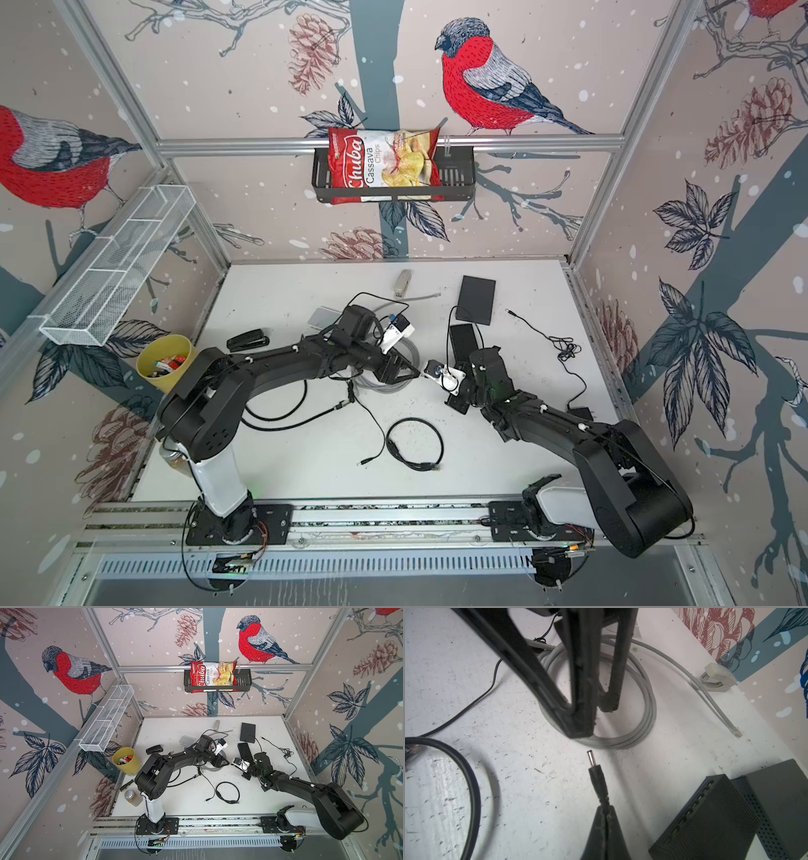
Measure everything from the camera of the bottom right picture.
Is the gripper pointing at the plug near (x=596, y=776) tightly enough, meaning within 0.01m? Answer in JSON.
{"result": false}

